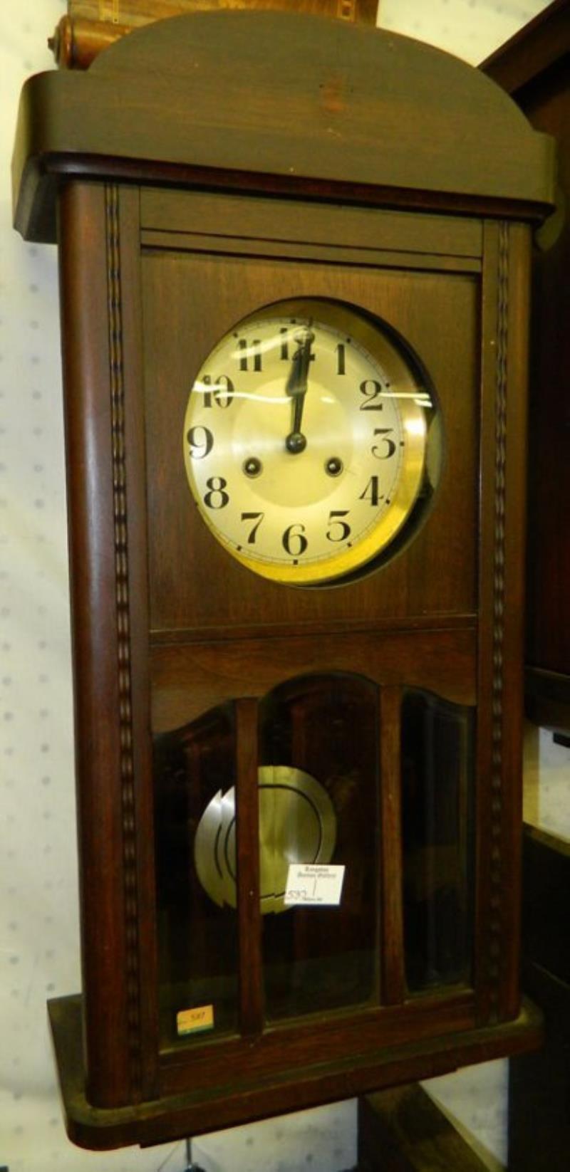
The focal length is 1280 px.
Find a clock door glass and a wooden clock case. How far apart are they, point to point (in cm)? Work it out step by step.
Clock door glass: pixel (321, 846), depth ≈ 93.2 cm
Wooden clock case: pixel (195, 627), depth ≈ 83.5 cm
Offset across the image ≈ 18.4 cm
Depth offset = 93.2 - 83.5 = 9.7 cm
Total distance = √(offset across the image² + depth offset²) = √(18.4² + 9.7²) = 20.8 cm
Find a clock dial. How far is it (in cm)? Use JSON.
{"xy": [306, 441], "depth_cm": 88.0}
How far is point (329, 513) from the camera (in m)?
0.890
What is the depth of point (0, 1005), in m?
1.080
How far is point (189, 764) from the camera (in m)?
0.867
